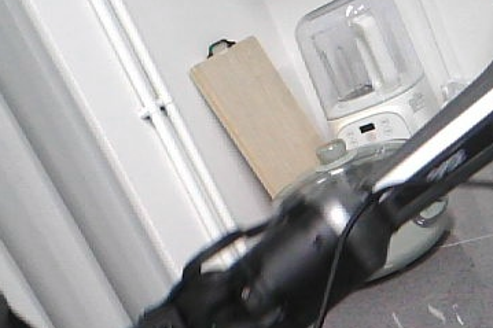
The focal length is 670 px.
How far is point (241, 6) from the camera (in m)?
1.415
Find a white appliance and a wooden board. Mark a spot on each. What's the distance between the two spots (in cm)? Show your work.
White appliance: pixel (371, 69), depth ≈ 127.7 cm
Wooden board: pixel (254, 106), depth ≈ 130.1 cm
Difference across the image ≈ 23.1 cm
Depth difference = 130.1 - 127.7 = 2.4 cm
Total distance = √(difference across the image² + depth difference²) = √(23.1² + 2.4²) = 23.2 cm
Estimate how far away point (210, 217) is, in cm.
113.3
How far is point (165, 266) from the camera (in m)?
1.030
